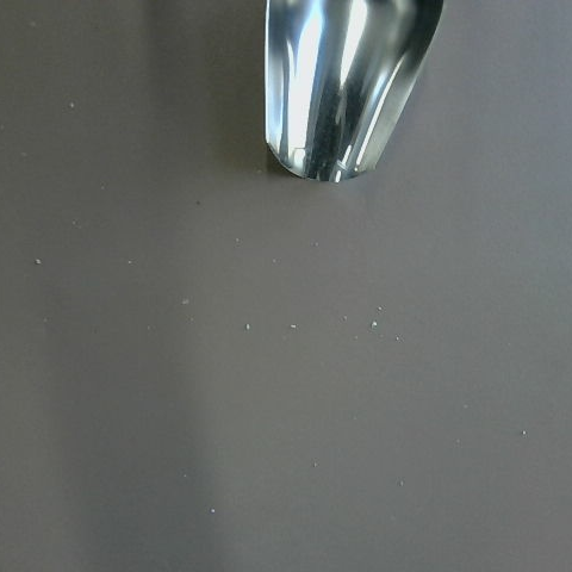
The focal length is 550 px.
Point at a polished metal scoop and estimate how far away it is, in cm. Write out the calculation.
Location: (344, 58)
Edges: (266, 91), (410, 91)
Size in the image = 410 - 266 = 144 px
Physical size ≈ 8.3 cm
Depth = focal length × physical size / size in the image = 550 × 8.3 / 144 = 31.7 cm
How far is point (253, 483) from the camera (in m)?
0.362
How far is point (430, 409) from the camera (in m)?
0.361
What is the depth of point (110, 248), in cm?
34.9
